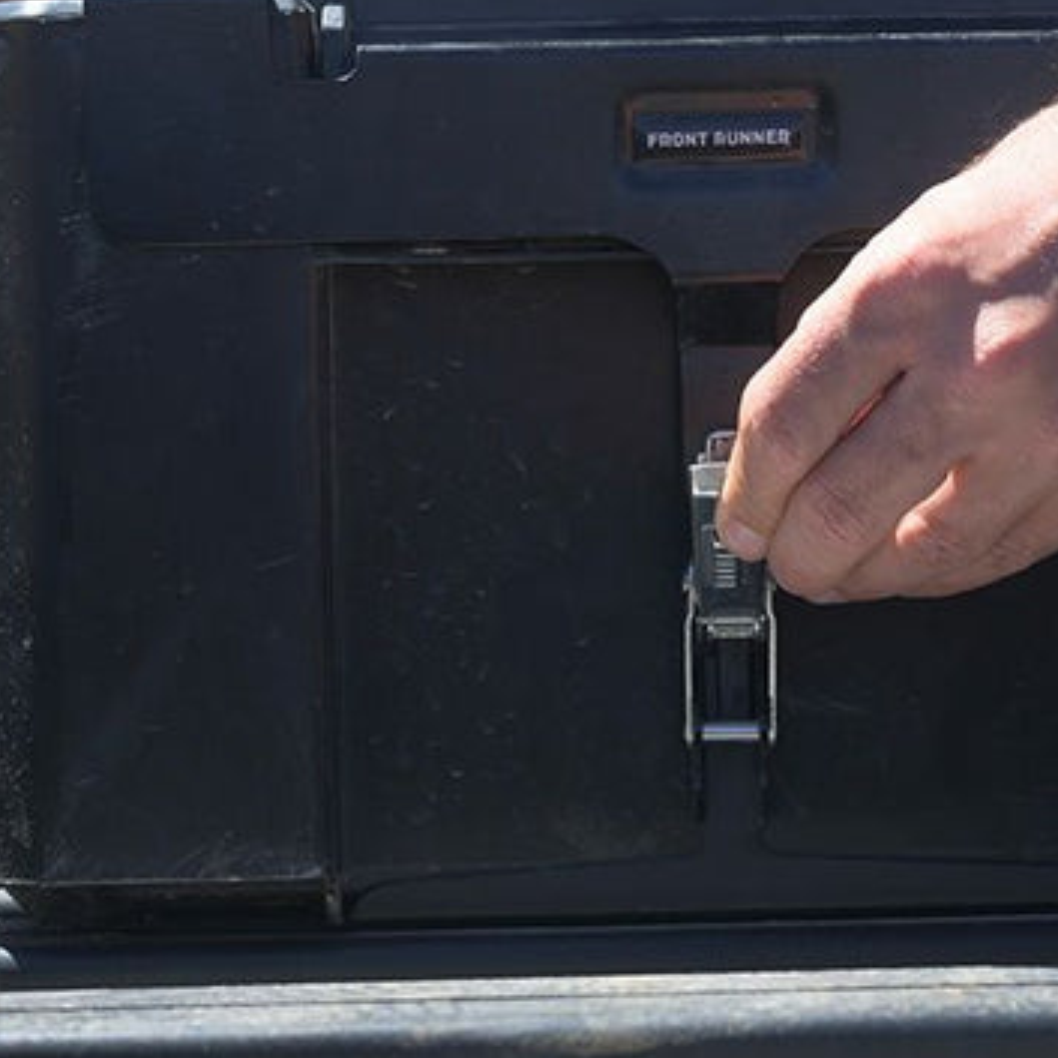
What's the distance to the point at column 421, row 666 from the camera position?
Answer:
131.4 centimeters
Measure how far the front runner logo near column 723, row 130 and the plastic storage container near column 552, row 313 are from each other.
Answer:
6.2 centimeters
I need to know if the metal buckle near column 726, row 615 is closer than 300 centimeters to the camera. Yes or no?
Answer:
yes
